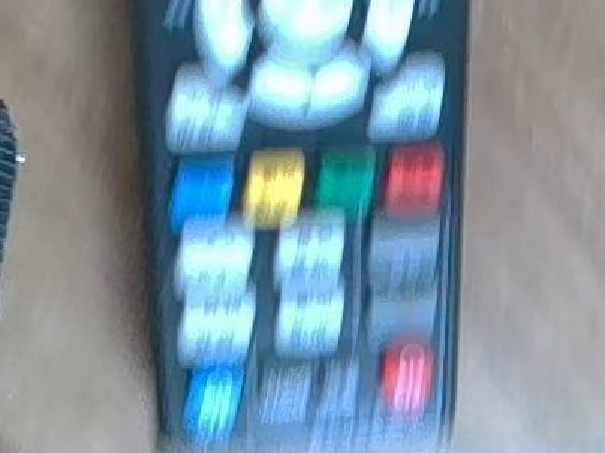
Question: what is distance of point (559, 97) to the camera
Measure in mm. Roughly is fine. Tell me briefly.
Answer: Somewhere near 153 mm.

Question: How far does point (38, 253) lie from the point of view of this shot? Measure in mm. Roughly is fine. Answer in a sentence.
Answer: I'd say 143 mm.

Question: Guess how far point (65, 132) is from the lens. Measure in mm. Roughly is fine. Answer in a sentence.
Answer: That's 139 mm.

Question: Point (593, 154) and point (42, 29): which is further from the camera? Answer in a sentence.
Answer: It would be point (593, 154).

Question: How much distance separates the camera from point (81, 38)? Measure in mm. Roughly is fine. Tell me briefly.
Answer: Roughly 136 mm from the viewpoint.

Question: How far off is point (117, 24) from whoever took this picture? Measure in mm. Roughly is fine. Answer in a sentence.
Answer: It's 137 mm away.

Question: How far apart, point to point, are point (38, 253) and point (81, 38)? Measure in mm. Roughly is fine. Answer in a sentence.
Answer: I'd say 33 mm.

